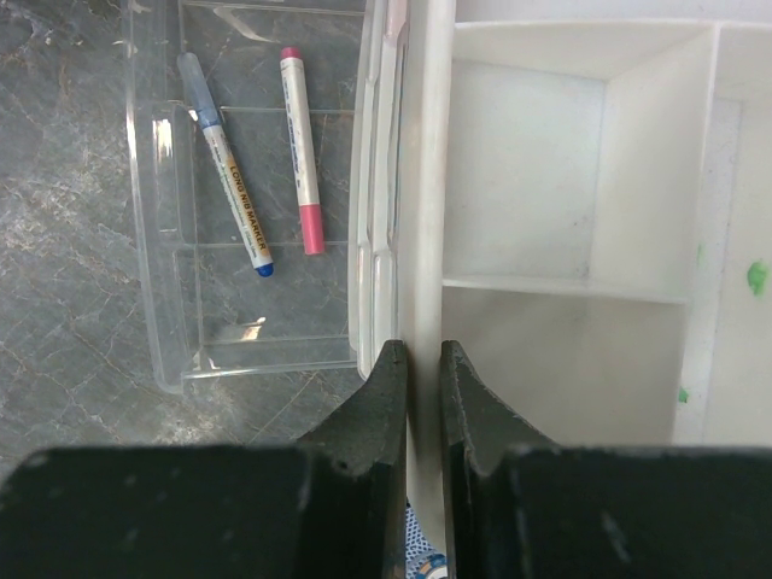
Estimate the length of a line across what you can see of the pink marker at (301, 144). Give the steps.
True size ≈ 12.5 cm
Endpoints: (289, 47), (315, 254)
Size in pixels = √((315 − 289)² + (254 − 47)²) = 209 px
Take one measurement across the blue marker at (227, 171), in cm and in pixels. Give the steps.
True size ≈ 14.0 cm
Endpoints: (182, 53), (268, 275)
Size in pixels = √((268 − 182)² + (275 − 53)²) = 238 px
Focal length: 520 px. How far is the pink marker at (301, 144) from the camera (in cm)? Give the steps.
Depth = focal length × true size ÷ size in pixels = 520 × 12.5 ÷ 209 = 31.1 cm
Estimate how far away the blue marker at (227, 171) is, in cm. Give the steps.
Depth = focal length × true size ÷ size in pixels = 520 × 14.0 ÷ 238 = 30.6 cm
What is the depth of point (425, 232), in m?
0.124
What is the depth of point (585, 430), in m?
0.166
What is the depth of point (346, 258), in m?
0.347
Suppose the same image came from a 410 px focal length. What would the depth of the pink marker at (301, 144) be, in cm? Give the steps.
Depth = focal length × true size ÷ size in pixels = 410 × 12.5 ÷ 209 = 24.5 cm
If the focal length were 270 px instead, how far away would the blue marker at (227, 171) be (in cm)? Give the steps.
Depth = focal length × true size ÷ size in pixels = 270 × 14.0 ÷ 238 = 15.9 cm
